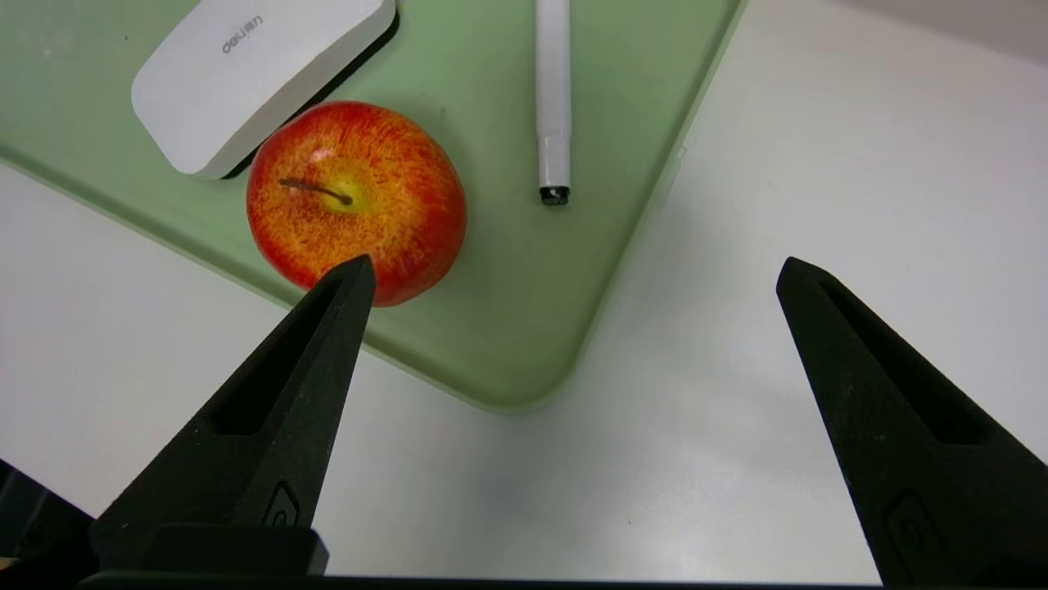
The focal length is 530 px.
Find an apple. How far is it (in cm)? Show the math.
Pixel: (354, 187)
Edges: (250, 175), (465, 227)
Size in pixels = sqrt((465 - 250)**2 + (227 - 175)**2) = 221 px
True size ~ 7.8 cm
Depth = focal length * true size / size in pixels = 530 * 7.8 / 221 = 18.7 cm
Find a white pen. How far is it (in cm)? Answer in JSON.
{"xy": [554, 162], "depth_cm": 22.7}
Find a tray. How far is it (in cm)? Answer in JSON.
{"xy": [489, 334], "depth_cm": 24.1}
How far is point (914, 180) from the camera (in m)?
0.220
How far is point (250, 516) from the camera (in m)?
0.062
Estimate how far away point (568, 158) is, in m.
0.231
